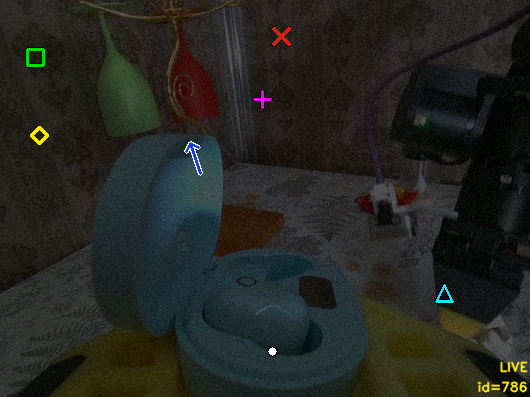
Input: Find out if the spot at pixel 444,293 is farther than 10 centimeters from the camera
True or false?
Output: True
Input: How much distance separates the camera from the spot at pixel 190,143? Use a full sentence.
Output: Looking through the camera, the spot at pixel 190,143 is about 7.3 centimeters away.
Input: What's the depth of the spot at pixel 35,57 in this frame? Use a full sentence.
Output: The distance from the camera to the spot at pixel 35,57 is 44.6 centimeters.
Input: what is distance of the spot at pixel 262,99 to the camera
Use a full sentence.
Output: From the look of it, the spot at pixel 262,99 is 80.8 centimeters from the camera.
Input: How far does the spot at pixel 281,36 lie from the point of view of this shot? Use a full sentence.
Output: The camera is separated from the spot at pixel 281,36 by 71.9 centimeters.
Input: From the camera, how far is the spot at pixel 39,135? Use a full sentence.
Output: Along the camera's viewing axis, the spot at pixel 39,135 is 46.3 centimeters out.
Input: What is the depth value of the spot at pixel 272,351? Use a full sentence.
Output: Relative to the camera, the spot at pixel 272,351 sits at a depth of 5.8 centimeters.
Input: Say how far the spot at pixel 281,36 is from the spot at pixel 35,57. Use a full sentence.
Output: From the spot at pixel 281,36 to the spot at pixel 35,57 it is 47.7 centimeters.
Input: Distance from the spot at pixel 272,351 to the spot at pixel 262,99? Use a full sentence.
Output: The vector from the spot at pixel 262,99 to the spot at pixel 272,351 has a length of 80.0 centimeters.
